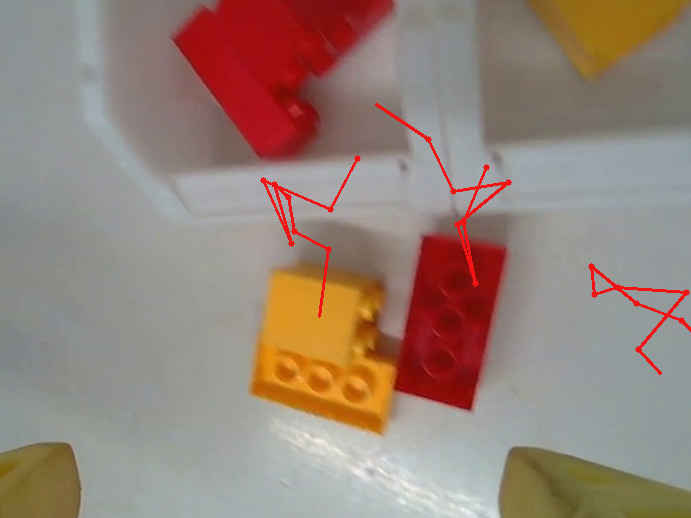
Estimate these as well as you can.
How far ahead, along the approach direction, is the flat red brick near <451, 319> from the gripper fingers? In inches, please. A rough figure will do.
5 in.
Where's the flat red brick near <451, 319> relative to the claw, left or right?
Right.
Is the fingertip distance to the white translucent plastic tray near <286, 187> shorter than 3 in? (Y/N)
N.
